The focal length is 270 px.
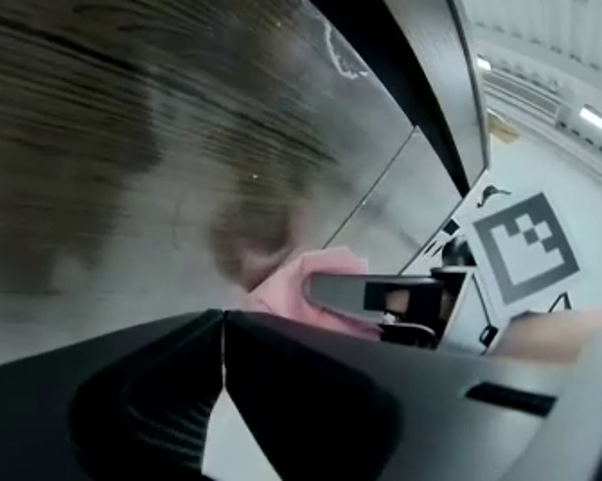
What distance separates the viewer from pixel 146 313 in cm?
17.7

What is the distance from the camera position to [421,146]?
0.854ft

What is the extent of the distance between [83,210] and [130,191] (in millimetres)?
24

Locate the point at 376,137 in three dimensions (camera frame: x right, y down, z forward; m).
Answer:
(0.058, -0.073, 0.196)

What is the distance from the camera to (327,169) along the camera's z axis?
0.607 feet

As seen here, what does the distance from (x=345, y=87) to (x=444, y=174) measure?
0.282 m

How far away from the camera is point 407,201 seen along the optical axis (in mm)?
334

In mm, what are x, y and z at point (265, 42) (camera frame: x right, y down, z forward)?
(-10, -81, 93)

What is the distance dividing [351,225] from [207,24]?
0.225m

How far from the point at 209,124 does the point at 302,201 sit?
100 mm

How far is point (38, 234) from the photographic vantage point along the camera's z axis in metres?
0.086

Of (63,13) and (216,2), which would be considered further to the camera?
(216,2)

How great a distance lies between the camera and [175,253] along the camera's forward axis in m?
0.151

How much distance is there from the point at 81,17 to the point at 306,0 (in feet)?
0.298

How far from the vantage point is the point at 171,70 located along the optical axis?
7.8 cm

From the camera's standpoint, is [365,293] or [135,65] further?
[365,293]

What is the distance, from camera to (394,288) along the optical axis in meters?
0.191

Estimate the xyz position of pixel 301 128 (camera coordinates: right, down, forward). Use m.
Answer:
(0.002, -0.060, 0.142)

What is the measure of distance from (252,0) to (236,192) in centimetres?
9.6

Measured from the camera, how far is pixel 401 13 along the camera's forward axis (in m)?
0.125

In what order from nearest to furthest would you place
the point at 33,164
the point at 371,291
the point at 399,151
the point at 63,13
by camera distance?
the point at 63,13
the point at 33,164
the point at 371,291
the point at 399,151

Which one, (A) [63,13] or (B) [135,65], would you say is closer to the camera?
(A) [63,13]

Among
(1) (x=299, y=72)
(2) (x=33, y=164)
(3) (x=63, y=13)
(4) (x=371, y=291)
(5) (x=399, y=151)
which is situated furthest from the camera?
(5) (x=399, y=151)
